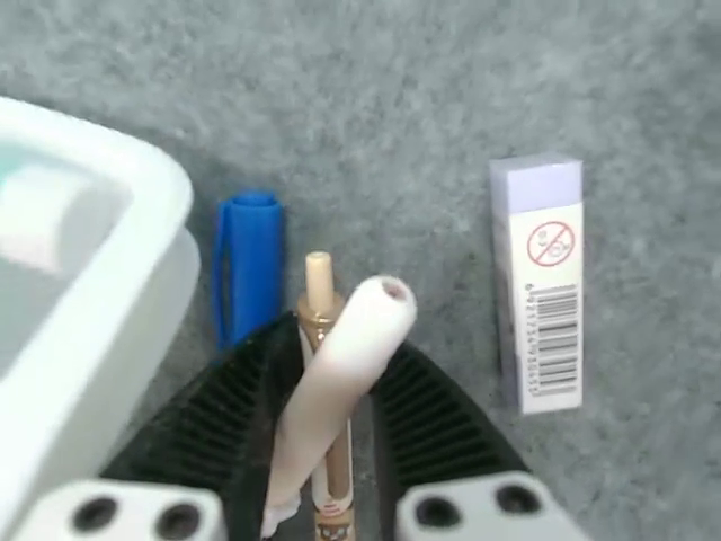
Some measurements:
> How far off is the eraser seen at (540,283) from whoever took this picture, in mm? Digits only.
111
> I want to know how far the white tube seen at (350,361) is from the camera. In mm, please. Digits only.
100
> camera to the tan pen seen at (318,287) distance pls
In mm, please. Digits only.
117
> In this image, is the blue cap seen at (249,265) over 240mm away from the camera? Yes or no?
No
